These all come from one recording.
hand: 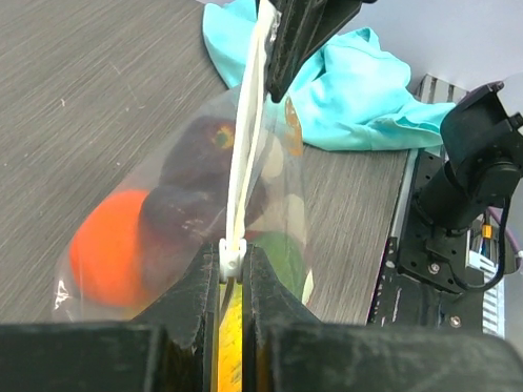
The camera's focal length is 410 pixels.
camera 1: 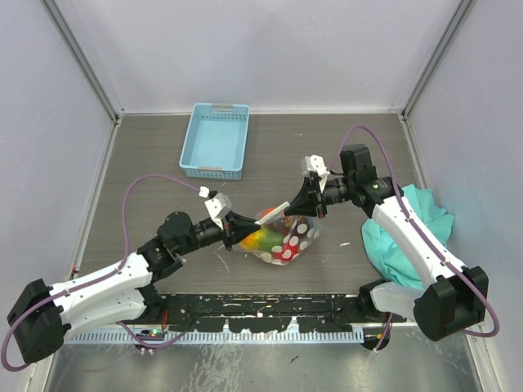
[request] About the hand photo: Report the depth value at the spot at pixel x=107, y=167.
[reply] 0.420 metres
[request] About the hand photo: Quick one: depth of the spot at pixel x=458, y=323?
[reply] 0.402 metres
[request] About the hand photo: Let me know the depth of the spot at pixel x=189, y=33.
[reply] 0.615 metres
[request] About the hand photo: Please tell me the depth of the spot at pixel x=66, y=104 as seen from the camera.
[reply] 0.462 metres
